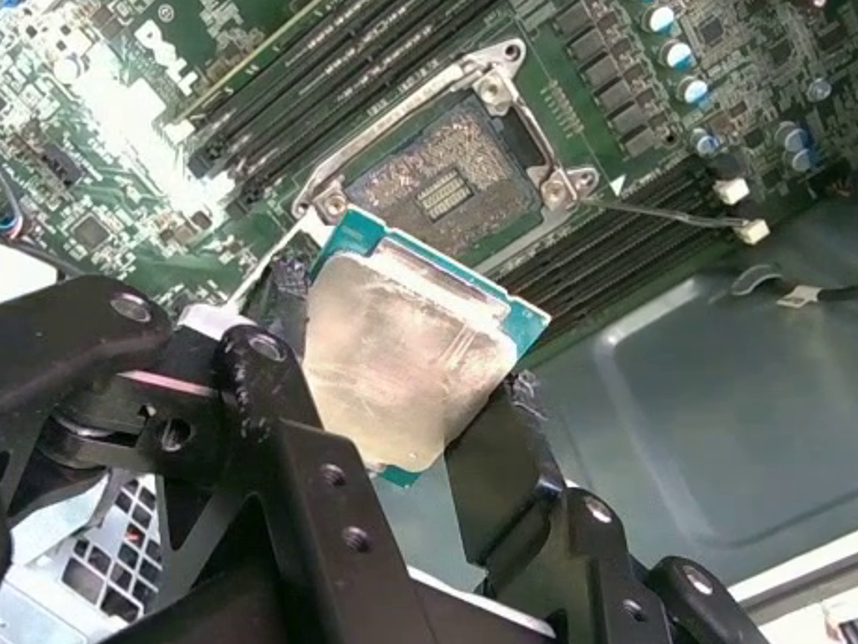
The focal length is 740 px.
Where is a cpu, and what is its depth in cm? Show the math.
Position in the image: (413, 357)
Opposite edges: (309, 304), (481, 404)
Apparent size = sqrt((481 - 309)^2 + (404 - 304)^2) = 199 px
Actual size: about 4.0 cm
Depth = focal length * actual size / apparent size = 740 * 4.0 / 199 = 14.9 cm
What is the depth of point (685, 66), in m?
0.257
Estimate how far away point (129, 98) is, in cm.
26.7
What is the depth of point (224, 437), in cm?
10.7
